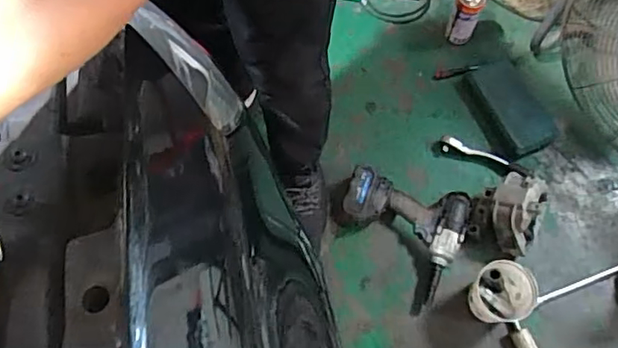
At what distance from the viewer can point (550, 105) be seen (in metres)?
1.273

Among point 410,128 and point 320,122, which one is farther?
point 410,128

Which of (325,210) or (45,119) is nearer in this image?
(45,119)

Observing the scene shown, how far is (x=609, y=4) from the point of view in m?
1.195

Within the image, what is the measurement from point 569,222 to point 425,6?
24.40 inches

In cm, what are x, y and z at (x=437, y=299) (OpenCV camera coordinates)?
(26.9, 25.6, 120.5)

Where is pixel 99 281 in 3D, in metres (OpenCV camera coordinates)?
(-0.131, 0.066, 0.372)

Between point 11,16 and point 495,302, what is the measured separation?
1.060 metres

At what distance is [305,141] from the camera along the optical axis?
1009 millimetres

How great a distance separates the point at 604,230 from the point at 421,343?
0.489 metres

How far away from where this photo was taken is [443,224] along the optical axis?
1198 mm

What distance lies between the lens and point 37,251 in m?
0.405

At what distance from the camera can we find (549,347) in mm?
1164

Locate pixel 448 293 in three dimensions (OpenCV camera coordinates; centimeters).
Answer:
(29.5, 24.6, 121.9)

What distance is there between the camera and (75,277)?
0.376 metres

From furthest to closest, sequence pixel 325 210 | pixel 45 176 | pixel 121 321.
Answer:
pixel 325 210 > pixel 45 176 > pixel 121 321

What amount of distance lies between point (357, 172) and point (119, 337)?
882 mm

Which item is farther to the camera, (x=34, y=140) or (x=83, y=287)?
(x=34, y=140)

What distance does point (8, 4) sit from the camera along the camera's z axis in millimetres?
348

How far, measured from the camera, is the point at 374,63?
53.38 inches

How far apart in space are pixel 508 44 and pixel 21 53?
1.222 meters

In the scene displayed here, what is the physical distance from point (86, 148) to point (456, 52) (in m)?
1.083

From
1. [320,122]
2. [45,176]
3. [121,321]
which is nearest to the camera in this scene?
[121,321]
